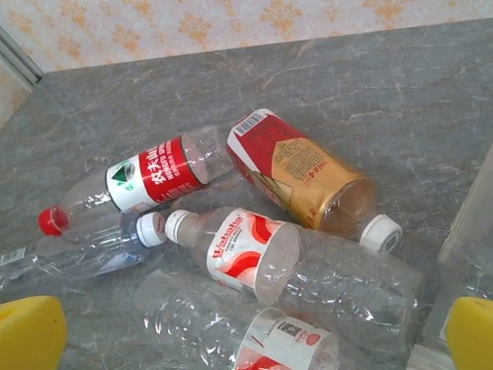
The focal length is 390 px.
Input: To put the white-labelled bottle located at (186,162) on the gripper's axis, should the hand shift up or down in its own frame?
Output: down
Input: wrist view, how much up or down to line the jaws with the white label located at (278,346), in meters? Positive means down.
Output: 0.134
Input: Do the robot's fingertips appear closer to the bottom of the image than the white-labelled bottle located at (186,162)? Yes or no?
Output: Yes.
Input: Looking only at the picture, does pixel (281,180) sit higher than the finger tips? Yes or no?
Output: Yes.
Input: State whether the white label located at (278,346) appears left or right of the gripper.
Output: right
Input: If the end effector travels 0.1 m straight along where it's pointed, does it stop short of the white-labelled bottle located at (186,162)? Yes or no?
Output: Yes.
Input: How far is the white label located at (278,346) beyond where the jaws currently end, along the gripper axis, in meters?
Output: 0.101
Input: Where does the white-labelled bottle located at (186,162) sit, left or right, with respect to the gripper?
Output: left
